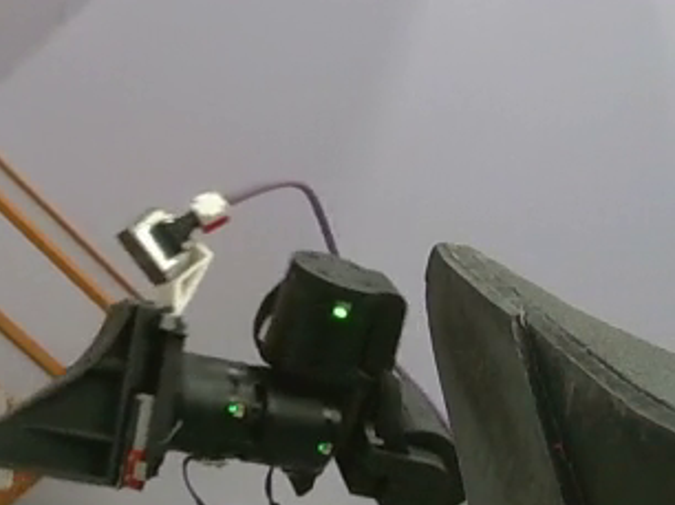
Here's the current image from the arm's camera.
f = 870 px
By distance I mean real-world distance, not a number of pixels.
> Length of the straight line joining the spot at pixel [7, 256] and the spot at pixel [133, 272]? Tell me briefly.
That's roughly 7.4in.
> Can you tell me whether the spot at pixel [153, 95] or the spot at pixel [369, 327] is closer to the camera? Tell me briefly.
That would be the spot at pixel [369, 327].
> I'd like the distance from the camera to the spot at pixel [532, 56]. Tell me briefly.
Its depth is about 36.9in.
